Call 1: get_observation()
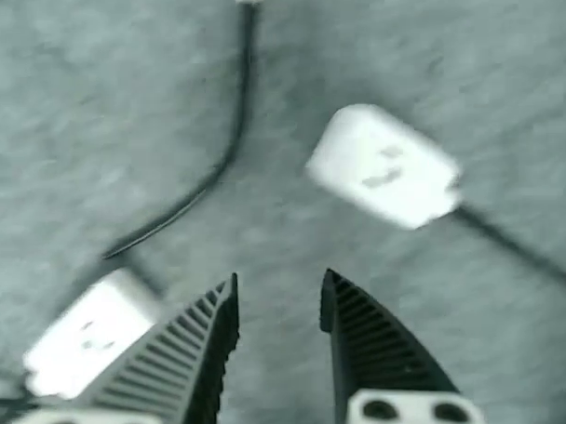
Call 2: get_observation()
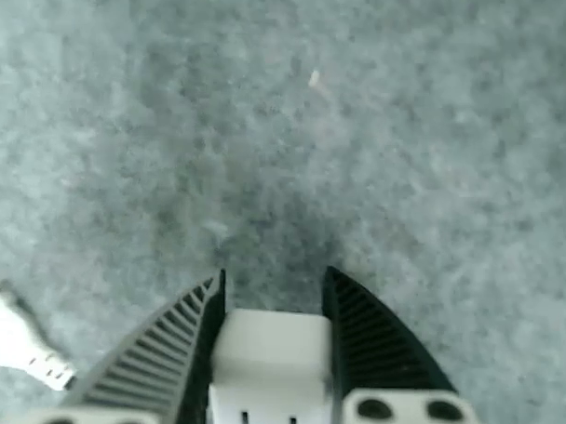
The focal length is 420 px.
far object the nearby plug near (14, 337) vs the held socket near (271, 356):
the nearby plug
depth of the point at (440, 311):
12 cm
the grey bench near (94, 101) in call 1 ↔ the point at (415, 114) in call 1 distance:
13 cm
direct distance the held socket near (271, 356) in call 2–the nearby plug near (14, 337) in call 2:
11 cm
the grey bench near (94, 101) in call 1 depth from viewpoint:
17 cm
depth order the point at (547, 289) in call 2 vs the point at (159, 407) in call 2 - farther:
the point at (547, 289) in call 2
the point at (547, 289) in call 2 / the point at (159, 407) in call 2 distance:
10 cm
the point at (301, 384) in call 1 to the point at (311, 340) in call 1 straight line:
2 cm
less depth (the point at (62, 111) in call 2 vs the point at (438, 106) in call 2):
the point at (438, 106) in call 2
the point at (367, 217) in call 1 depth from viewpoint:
18 cm
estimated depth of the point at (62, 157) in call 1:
18 cm
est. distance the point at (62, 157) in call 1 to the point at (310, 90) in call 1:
11 cm
